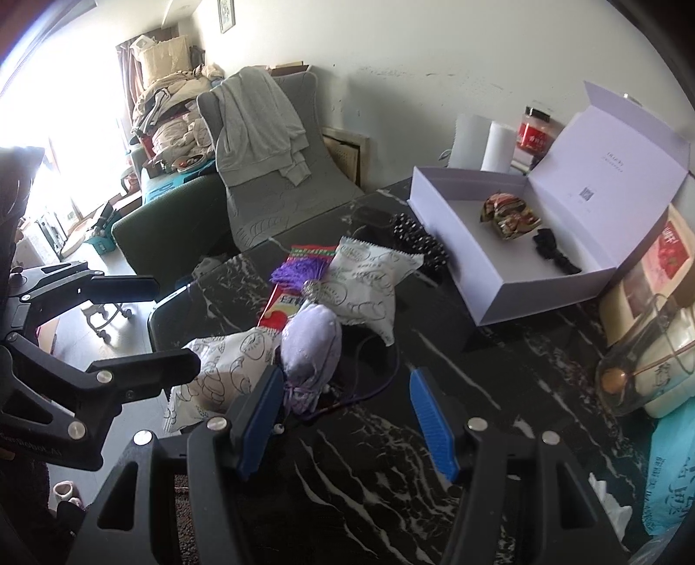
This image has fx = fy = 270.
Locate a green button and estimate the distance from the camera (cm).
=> I can't see the green button here.
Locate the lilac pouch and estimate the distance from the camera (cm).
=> column 311, row 343, 17.0 cm
